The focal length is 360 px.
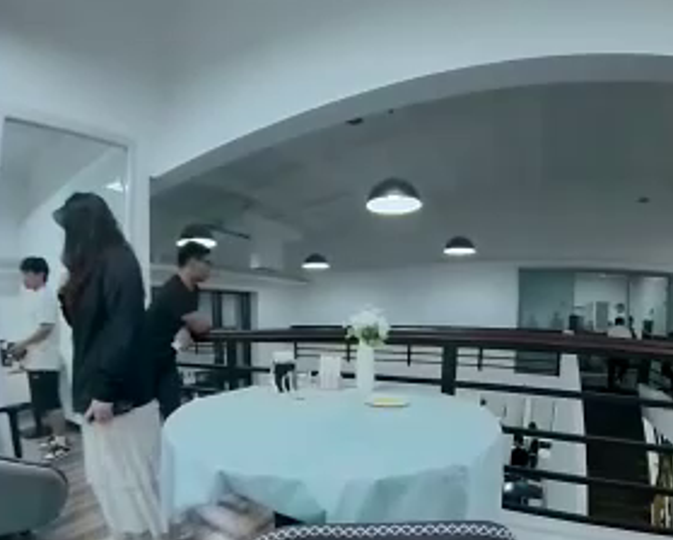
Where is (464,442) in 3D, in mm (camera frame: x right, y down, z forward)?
(304, 381, 747)

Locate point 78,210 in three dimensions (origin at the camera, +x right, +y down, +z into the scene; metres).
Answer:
(-0.927, -0.270, 1.208)

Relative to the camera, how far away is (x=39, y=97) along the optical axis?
2.018 metres

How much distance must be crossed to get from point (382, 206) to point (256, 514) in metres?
2.871

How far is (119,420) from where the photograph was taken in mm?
1157

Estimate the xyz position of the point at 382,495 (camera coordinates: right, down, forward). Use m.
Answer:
(0.087, 0.391, 0.554)

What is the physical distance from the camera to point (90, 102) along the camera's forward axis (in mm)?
2298

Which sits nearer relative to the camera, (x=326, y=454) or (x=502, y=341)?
(x=326, y=454)

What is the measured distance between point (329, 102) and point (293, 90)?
0.276 m

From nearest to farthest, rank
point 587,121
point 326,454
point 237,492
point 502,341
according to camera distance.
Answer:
point 237,492 → point 326,454 → point 502,341 → point 587,121

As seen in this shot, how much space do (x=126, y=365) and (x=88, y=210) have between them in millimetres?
591

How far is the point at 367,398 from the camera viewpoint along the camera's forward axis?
119.4 centimetres

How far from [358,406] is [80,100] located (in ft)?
8.897

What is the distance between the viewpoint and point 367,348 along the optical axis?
1360 mm

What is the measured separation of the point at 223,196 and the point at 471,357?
4.482 metres

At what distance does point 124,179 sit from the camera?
98.13 inches

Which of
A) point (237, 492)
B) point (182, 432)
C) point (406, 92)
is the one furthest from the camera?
point (406, 92)

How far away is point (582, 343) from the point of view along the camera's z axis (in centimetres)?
131.7

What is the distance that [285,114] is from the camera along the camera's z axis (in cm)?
208.1

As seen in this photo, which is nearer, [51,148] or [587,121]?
[51,148]

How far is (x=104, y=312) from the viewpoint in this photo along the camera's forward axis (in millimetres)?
1152

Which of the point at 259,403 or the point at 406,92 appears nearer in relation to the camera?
the point at 259,403

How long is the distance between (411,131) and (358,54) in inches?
107.70
